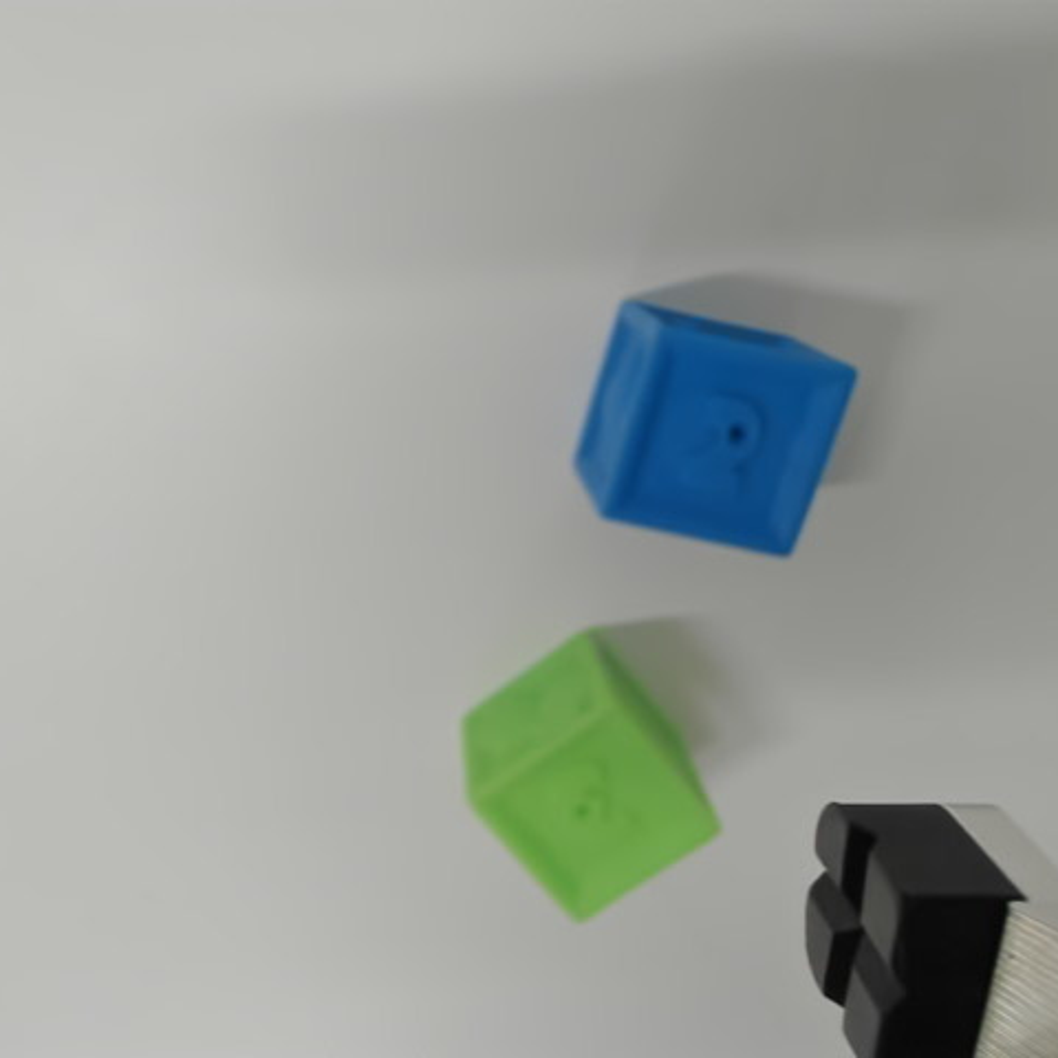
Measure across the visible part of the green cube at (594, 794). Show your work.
True size ≈ 7.2 cm
Endpoints: (514, 682), (651, 874)
Apparent size = √((651 - 514)² + (874 - 682)²) = 236 px
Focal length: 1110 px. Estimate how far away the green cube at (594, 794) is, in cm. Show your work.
Depth = focal length × true size / apparent size = 1110 × 7.2 / 236 = 33.9 cm
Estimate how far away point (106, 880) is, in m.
0.404
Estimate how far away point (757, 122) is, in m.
0.323
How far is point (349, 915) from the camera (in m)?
0.406
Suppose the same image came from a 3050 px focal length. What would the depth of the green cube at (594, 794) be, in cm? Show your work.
Depth = focal length × true size / apparent size = 3050 × 7.2 / 236 = 93.1 cm
